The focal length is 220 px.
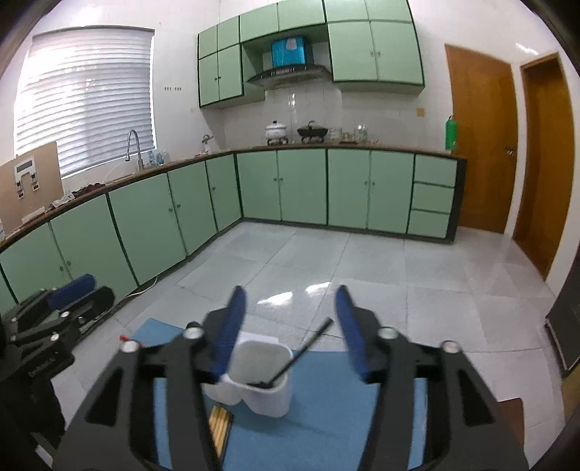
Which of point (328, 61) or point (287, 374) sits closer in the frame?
point (287, 374)

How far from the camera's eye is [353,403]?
0.262 meters

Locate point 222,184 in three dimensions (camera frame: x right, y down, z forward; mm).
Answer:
(-646, -495, 1988)

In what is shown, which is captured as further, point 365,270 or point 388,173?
point 388,173

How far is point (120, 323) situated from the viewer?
1.001 meters

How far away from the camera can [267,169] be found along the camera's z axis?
6.637 ft

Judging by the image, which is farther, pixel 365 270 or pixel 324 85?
pixel 324 85

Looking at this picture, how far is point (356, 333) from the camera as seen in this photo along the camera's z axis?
0.289 ft

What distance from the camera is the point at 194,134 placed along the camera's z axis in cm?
215.5

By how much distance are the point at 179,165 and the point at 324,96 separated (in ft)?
5.251

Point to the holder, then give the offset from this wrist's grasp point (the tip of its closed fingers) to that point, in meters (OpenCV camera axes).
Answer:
(270, 395), offset (-0.024, 0.139, 0.071)

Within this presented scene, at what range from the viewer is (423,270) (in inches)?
53.11

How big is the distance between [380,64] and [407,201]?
1.187m

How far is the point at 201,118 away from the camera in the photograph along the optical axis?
217.8 centimetres

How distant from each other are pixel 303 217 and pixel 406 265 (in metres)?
1.045

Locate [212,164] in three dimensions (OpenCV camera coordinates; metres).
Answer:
(-0.697, -0.647, 1.827)

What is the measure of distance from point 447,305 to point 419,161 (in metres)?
1.087

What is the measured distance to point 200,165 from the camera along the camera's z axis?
168.0 centimetres
